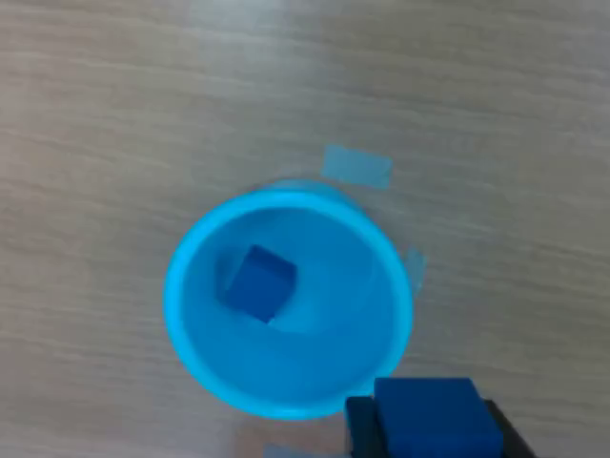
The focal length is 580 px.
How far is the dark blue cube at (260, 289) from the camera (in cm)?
29.0
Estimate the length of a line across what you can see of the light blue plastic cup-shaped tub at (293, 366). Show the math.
Physical size ≈ 9.9 cm
Edge pixels: (205, 386), (371, 220)
Apparent size = √((371 - 205)² + (386 - 220)²) = 235 px
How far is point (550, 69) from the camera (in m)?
0.27
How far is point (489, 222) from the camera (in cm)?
29.3
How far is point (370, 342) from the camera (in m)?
0.26
